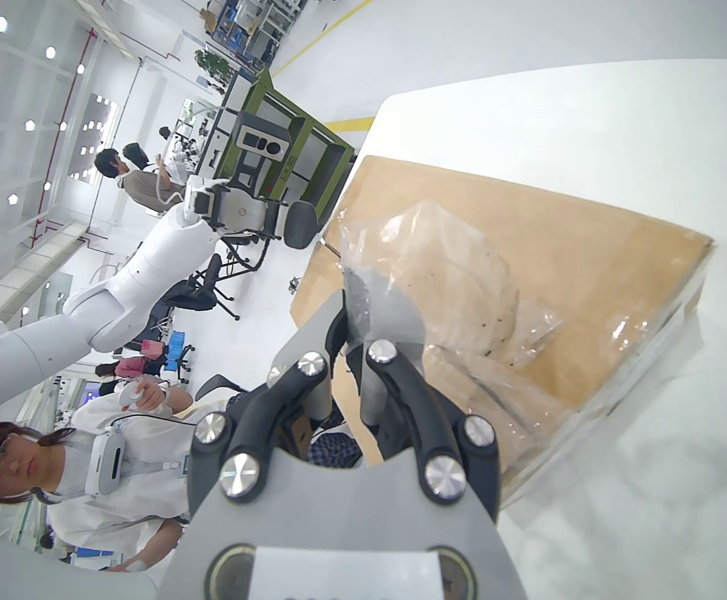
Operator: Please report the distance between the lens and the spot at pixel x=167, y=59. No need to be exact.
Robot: Around 474 centimeters.
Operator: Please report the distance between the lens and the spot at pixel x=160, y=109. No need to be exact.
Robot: Around 497 centimeters.
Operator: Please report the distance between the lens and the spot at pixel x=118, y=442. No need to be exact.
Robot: Around 69 centimeters.
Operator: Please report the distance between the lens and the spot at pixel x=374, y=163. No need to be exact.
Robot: Around 32 centimeters.
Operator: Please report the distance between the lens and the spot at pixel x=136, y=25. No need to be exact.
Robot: Around 434 centimeters.
